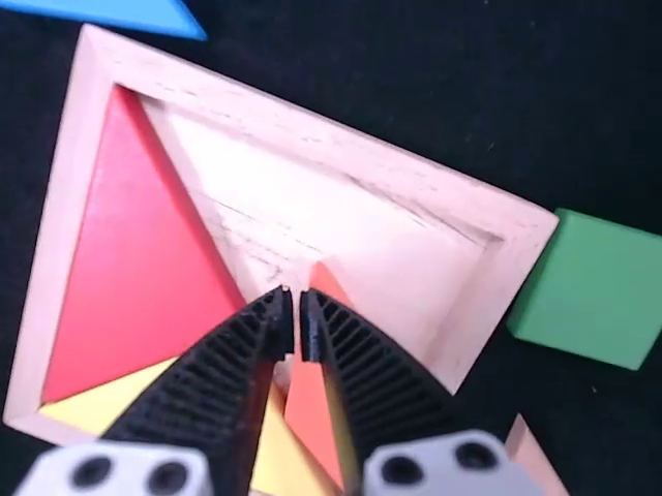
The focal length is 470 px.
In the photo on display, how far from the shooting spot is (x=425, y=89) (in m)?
0.120

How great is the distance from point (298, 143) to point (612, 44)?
8.0cm

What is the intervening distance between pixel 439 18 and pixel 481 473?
0.326 feet

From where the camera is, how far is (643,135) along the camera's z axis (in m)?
0.121

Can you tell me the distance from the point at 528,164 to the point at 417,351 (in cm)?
6.0

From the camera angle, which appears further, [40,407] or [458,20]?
[40,407]

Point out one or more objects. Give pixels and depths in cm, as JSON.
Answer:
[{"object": "green square", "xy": [594, 289], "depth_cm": 11.9}]

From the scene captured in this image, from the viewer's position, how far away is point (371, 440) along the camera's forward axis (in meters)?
0.081

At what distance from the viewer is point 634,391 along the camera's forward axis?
0.472 feet

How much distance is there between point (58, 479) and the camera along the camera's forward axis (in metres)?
0.071

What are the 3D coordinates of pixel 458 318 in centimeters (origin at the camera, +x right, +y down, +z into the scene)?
(3.7, 2.2, 12.9)

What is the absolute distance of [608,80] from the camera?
0.117 meters

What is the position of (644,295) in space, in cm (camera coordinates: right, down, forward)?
(8.1, 1.4, 11.9)

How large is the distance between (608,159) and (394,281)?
0.210 feet

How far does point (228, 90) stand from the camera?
0.373 feet

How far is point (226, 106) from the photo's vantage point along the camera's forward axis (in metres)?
0.115

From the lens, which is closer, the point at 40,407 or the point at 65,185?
the point at 65,185
